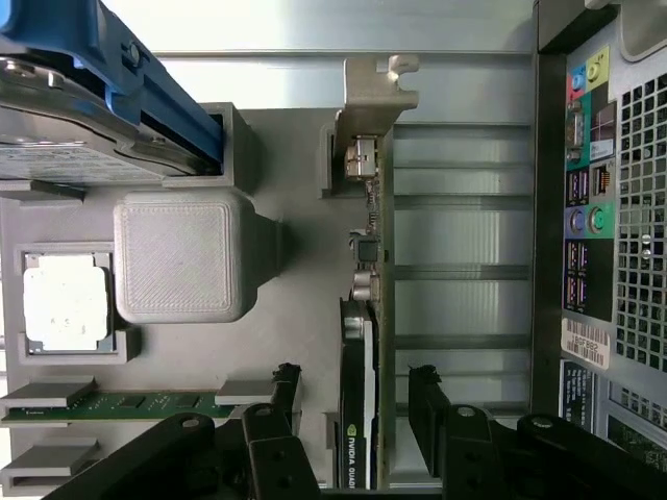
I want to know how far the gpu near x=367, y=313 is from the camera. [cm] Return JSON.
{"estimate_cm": 15.6}

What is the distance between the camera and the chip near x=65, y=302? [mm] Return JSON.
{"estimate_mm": 211}

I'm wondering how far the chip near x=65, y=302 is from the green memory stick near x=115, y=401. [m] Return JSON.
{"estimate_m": 0.058}

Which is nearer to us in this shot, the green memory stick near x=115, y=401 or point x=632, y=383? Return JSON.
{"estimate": "point x=632, y=383"}

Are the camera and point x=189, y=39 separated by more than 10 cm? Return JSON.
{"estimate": true}

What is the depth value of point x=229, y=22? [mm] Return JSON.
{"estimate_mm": 228}

